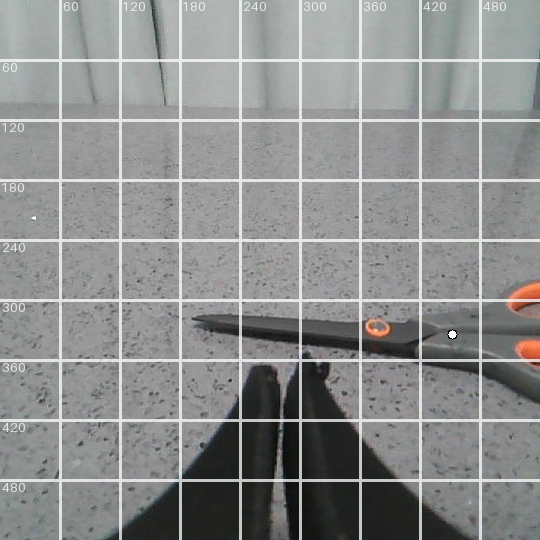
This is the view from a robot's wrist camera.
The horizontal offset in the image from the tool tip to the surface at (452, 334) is 2.9 in to the right.
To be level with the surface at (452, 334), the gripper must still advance 4.3 in.
